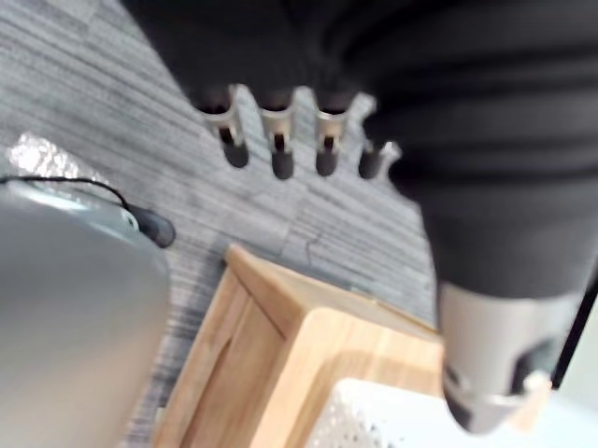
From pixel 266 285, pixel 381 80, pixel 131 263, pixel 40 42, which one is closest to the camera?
pixel 381 80

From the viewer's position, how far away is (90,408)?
145 mm

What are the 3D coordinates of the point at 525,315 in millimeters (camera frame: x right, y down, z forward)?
(63, 24, 80)

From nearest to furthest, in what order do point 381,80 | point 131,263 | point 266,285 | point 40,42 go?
point 381,80
point 131,263
point 266,285
point 40,42

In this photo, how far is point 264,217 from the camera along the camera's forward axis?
1.955 ft

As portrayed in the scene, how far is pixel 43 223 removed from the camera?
14.3cm

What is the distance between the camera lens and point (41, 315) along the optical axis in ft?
0.405

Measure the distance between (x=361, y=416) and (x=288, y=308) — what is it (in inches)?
3.63

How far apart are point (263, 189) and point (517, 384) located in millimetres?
537

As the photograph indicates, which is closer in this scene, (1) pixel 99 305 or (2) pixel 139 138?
(1) pixel 99 305

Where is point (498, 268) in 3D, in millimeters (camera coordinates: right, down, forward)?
(50, 9, 74)

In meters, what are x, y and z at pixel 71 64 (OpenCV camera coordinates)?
(-0.378, -0.270, 0.449)

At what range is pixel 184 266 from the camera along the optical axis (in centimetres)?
54.4

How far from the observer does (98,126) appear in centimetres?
46.9

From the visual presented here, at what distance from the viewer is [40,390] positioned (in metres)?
0.121

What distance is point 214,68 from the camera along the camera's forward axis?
0.239 ft

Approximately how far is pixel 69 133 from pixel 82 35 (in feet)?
0.520

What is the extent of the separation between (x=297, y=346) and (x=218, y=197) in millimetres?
416

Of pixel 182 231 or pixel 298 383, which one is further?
pixel 182 231

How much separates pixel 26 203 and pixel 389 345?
259mm

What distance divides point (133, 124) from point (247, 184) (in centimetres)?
21.7

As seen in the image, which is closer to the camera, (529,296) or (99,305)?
(529,296)

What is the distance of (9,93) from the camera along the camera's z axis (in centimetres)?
42.3
